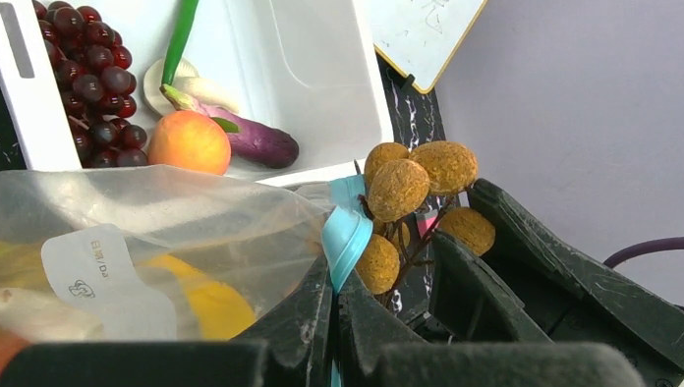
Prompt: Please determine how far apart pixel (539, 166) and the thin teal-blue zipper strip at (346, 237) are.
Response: I'd say 75.1 cm.

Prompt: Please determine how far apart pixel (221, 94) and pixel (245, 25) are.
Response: I'd say 11.7 cm.

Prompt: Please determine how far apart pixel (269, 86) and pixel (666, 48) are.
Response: I'd say 59.8 cm.

